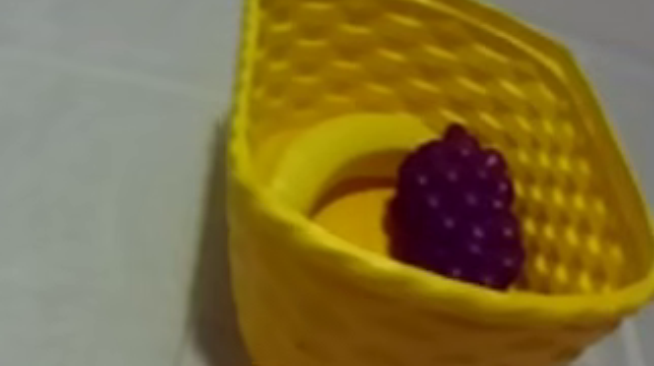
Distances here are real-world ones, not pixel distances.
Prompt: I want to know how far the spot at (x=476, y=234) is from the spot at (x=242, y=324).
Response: 122 millimeters

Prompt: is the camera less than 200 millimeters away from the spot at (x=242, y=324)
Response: no

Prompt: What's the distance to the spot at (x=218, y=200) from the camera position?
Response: 397 millimeters

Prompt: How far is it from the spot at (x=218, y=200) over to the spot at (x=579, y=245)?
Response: 179 millimeters

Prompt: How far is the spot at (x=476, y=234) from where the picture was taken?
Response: 369 millimeters

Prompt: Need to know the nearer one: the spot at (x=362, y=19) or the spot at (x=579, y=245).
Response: the spot at (x=579, y=245)

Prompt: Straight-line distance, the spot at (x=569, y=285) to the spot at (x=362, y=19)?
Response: 175 millimeters

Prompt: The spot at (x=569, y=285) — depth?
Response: 353 millimeters

